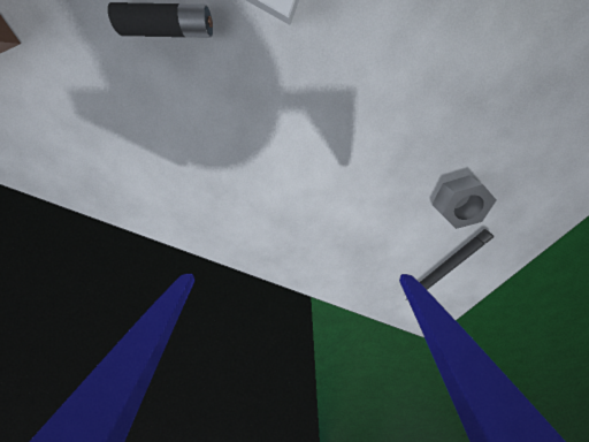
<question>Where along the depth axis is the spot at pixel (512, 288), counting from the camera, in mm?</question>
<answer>Maybe 1091 mm.</answer>
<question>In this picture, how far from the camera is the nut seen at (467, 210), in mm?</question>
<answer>About 195 mm.</answer>
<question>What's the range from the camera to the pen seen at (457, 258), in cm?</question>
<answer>About 21.9 cm.</answer>
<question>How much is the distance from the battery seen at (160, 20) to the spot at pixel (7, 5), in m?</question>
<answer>It comes to 0.091 m.</answer>
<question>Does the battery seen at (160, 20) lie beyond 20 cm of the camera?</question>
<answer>nope</answer>
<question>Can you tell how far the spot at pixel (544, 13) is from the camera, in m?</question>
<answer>Maybe 0.140 m.</answer>
